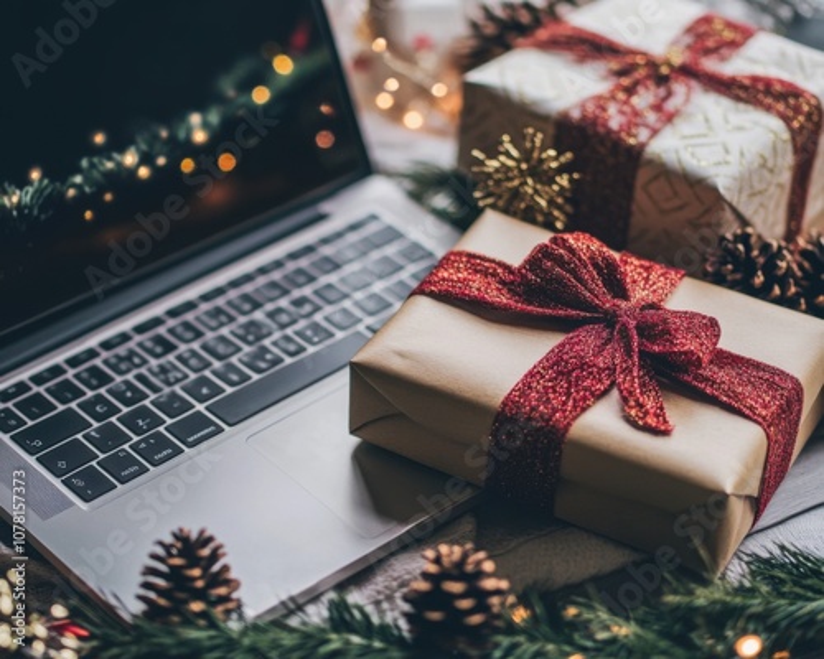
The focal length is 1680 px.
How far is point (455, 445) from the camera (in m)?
0.817
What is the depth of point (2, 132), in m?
0.868
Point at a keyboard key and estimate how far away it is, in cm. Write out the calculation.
Pixel: (285, 381)
Edges: (216, 415), (366, 338)
Apparent size = sqrt((366 - 216)^2 + (415 - 338)^2) = 169 px
Physical size ≈ 8.9 cm
Distance from the camera = focal length * physical size / apparent size = 1680 * 8.9 / 169 = 88.5 cm
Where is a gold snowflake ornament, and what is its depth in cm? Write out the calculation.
Pixel: (528, 182)
Edges: (472, 154), (571, 203)
Apparent size = sqrt((571 - 472)^2 + (203 - 154)^2) = 110 px
Physical size ≈ 6.2 cm
Distance from the camera = focal length * physical size / apparent size = 1680 * 6.2 / 110 = 94.7 cm
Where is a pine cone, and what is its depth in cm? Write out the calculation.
Pixel: (455, 598)
Edges: (435, 648), (473, 547)
Apparent size = sqrt((473 - 435)^2 + (648 - 547)^2) = 108 px
Physical size ≈ 4.9 cm
Distance from the camera = focal length * physical size / apparent size = 1680 * 4.9 / 108 = 76.2 cm
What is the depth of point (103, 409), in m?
0.867
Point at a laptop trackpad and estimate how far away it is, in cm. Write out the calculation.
Pixel: (346, 468)
Edges: (274, 424), (430, 511)
Apparent size = sqrt((430 - 274)^2 + (511 - 424)^2) = 179 px
Physical size ≈ 9.0 cm
Distance from the camera = focal length * physical size / apparent size = 1680 * 9.0 / 179 = 84.5 cm
